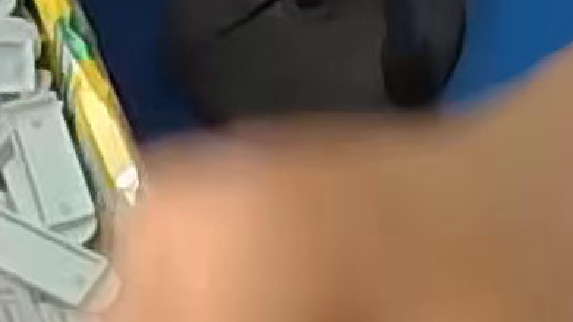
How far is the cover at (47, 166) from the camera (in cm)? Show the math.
Opposite edges: (21, 98), (69, 239)
Physical size: about 5.3 cm
Size in the image = sqrt((69 - 21)^2 + (239 - 98)^2) = 149 px
Focal length: about 1140 px
Distance from the camera = focal length * physical size / size in the image = 1140 * 5.3 / 149 = 40.6 cm
